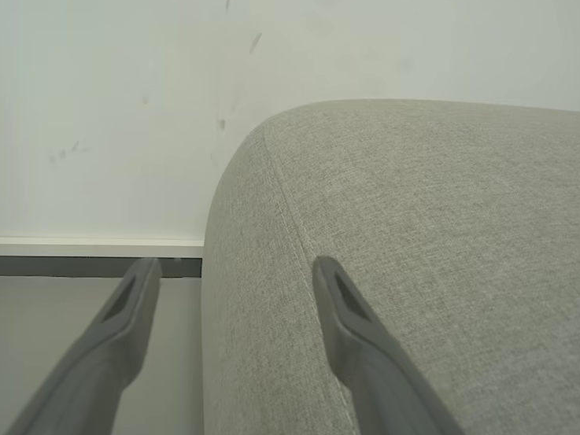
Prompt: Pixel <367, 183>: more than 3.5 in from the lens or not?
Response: yes

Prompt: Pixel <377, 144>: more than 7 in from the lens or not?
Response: yes

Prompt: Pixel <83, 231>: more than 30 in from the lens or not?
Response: no

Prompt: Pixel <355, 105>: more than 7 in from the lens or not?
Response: yes

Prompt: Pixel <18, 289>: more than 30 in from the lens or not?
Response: no

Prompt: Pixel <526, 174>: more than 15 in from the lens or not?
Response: no

